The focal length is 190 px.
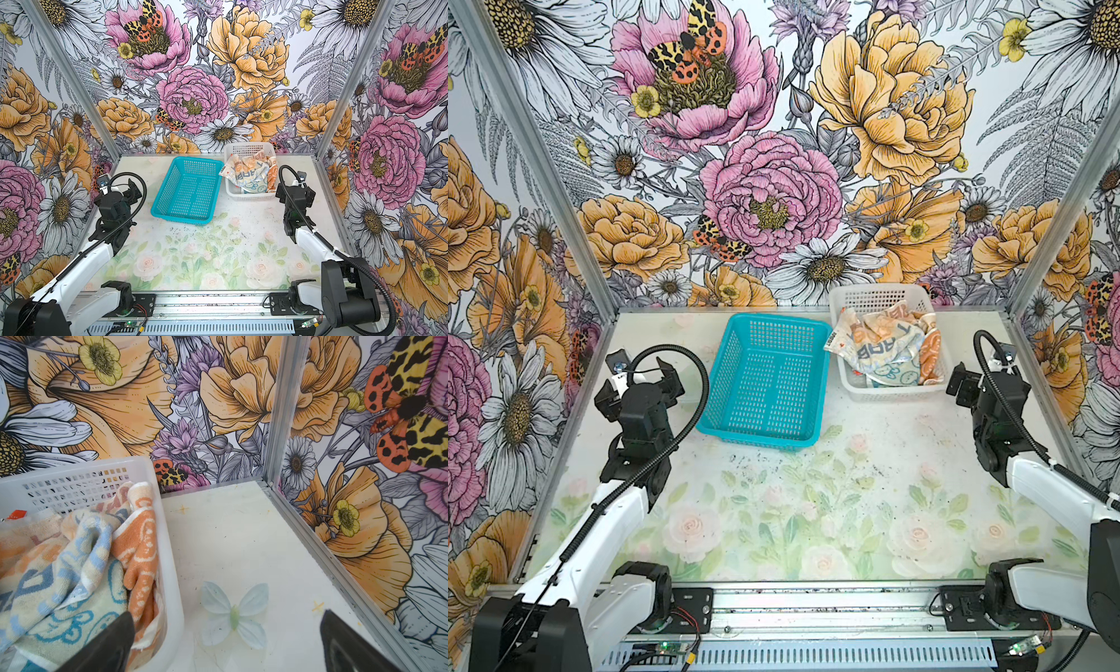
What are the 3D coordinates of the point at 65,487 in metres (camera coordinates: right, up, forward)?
(-0.294, 0.029, 0.357)

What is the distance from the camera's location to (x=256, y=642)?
0.775 ft

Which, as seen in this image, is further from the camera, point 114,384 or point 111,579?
point 114,384

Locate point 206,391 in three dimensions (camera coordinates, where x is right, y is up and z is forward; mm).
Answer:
(-35, 212, 393)

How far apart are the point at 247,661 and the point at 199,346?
1.527ft

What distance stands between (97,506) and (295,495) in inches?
17.64

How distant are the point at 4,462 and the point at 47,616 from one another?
31.8 centimetres

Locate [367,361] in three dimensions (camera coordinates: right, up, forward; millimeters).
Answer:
(202, 187, 272)

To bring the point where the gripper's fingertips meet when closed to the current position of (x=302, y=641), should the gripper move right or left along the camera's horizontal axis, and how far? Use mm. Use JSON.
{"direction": "right", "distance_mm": 103}

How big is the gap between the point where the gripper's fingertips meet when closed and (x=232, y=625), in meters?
0.189

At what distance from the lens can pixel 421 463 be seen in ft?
0.758

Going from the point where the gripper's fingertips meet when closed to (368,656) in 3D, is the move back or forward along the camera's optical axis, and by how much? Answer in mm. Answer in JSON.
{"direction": "back", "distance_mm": 31}

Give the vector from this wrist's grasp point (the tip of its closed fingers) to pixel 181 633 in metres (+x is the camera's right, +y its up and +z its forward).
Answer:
(-0.038, -0.050, 0.068)

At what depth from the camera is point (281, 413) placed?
44.6 cm

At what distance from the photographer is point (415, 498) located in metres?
0.242

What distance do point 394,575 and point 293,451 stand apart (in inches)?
11.83

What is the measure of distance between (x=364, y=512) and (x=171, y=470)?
0.406 meters

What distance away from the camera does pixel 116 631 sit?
0.254ft

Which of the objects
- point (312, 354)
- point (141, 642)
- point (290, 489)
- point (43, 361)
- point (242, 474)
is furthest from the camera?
point (242, 474)

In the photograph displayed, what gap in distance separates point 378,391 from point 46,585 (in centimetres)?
48.9

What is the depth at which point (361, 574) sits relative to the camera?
335mm

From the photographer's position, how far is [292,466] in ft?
1.558

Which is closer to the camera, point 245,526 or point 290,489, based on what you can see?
point 245,526

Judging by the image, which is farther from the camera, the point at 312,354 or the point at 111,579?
the point at 312,354

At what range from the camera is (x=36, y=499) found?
346 mm

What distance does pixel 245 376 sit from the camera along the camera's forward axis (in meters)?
0.400

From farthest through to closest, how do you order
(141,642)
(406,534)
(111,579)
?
(406,534) > (111,579) > (141,642)
